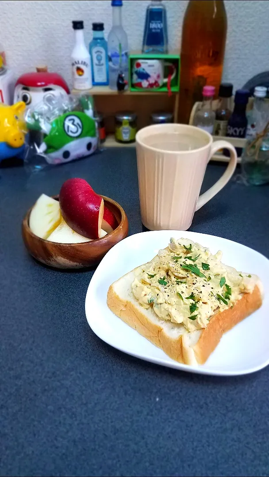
Jaw opening for the wooden bowl? 11.2 cm
From end to end, how long is the slice of toast near [177, 332]? 14.3 cm
Planning a pinch grasp on the open-faced sandwich: how wide is it? 12.3 cm
Find the depth of the open-faced sandwich. 45.3 cm
Edge to edge, how wide is the plastic bag? 11.8 cm
Hey, how wide's the tall ceramic mug near [175, 173]? 12.8 cm
